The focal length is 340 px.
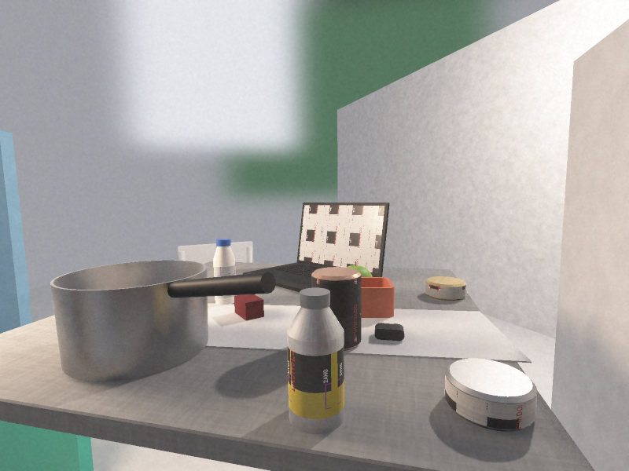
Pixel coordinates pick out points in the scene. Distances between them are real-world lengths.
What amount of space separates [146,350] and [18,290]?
2.494 m

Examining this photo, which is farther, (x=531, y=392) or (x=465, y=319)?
(x=465, y=319)

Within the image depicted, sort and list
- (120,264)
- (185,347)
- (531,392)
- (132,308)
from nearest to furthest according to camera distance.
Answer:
(531,392) → (132,308) → (185,347) → (120,264)

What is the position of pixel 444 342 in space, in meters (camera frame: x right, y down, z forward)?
(0.196, 0.162, 0.518)

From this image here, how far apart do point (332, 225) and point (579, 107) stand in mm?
715

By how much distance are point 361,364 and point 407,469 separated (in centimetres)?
17.6

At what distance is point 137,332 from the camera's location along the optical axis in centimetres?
42.3

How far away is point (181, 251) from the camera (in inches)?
74.80

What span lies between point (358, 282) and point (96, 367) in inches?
13.85

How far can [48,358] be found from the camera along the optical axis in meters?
0.489

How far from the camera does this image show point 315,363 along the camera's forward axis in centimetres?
31.6

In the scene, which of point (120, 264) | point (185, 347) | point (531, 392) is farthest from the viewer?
point (120, 264)

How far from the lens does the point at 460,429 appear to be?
1.074ft

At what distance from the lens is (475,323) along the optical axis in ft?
1.944

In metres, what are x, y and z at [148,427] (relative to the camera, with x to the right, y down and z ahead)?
(-0.165, 0.192, 0.342)

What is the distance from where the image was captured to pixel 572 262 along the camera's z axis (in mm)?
914

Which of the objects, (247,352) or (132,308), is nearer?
(132,308)

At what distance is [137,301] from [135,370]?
87 millimetres

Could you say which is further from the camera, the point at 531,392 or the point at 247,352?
the point at 247,352

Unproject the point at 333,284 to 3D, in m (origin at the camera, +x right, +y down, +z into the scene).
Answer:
(0.027, 0.069, 0.479)

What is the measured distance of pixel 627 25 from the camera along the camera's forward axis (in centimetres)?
70.7

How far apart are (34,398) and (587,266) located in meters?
1.092

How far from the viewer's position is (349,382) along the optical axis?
414 mm
